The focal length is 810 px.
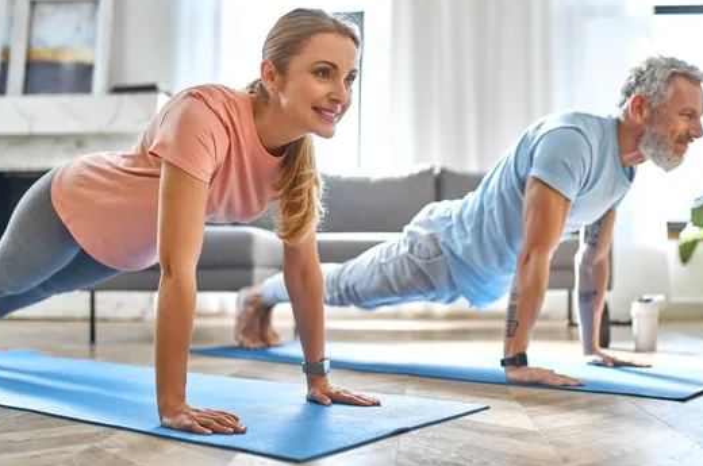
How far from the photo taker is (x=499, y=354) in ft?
8.84

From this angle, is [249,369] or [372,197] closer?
[249,369]

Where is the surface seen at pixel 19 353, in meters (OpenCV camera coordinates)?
(-1.08, 0.39, 2.65)

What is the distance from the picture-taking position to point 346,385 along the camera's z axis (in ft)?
6.49

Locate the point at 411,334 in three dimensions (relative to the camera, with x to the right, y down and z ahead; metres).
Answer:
(0.27, 0.46, 3.70)

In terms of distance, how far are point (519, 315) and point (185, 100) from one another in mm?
984

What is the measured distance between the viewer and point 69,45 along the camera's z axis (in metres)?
5.18

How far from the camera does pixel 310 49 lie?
145cm

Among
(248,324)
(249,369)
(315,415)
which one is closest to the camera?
(315,415)

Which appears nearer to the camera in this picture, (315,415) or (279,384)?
(315,415)

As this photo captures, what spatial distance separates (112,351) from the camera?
2.80 metres

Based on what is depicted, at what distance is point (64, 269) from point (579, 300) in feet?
4.80

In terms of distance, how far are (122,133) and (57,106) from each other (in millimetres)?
430

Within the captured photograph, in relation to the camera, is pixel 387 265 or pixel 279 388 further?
pixel 387 265

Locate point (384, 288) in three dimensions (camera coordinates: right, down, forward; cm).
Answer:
(10, 17, 248)

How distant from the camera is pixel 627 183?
86.8 inches

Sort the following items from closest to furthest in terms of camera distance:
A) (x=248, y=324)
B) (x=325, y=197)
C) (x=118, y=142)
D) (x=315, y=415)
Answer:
1. (x=315, y=415)
2. (x=248, y=324)
3. (x=325, y=197)
4. (x=118, y=142)

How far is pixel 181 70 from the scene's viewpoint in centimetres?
521

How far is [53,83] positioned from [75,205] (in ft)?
12.2

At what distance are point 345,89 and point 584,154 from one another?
32.2 inches

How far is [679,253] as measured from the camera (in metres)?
4.61

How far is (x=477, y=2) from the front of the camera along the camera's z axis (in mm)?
5066

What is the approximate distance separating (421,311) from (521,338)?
2.87m
